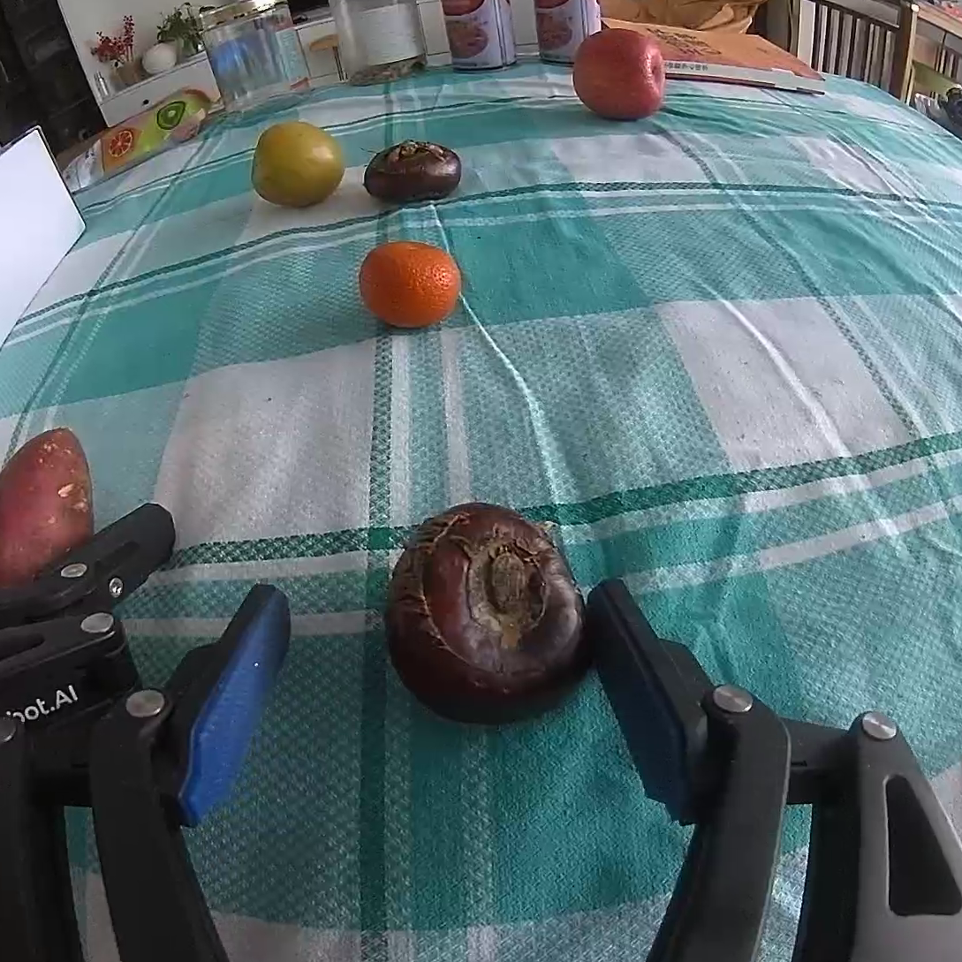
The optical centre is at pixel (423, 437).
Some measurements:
> xyz of the red apple relative to the camera, in cm, axes x forward, y left, z up.
(26.0, -11.3, 23.3)
> Please state where the orange tangerine is relative to the camera as three numbers (x, y, z) in cm, using axes x forward, y left, z up.
(17.0, 0.7, 5.4)
> Along the camera axes (x forward, y left, z up), how far is the sweet potato from the camera in each direction? Give signed values in cm.
(12.5, 11.4, -1.6)
